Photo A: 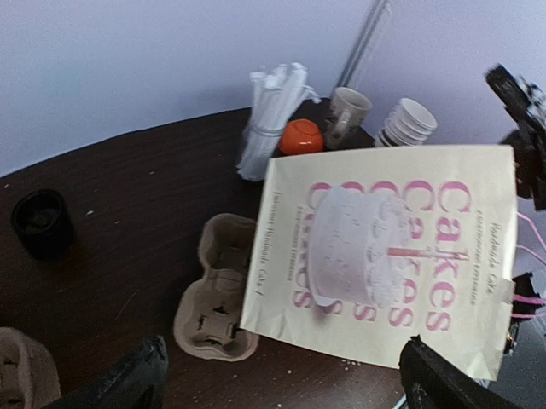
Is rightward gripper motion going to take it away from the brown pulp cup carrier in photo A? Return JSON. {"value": true}
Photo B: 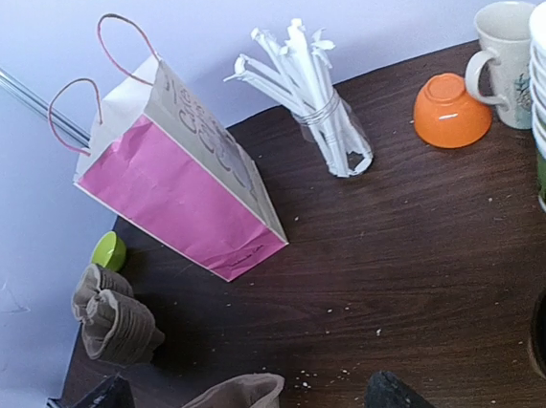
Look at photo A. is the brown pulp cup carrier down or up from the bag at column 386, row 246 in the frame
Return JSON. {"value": "down"}
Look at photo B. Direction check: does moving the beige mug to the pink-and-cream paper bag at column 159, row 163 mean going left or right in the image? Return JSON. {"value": "left"}
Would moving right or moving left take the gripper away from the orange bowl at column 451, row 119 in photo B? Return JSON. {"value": "left"}
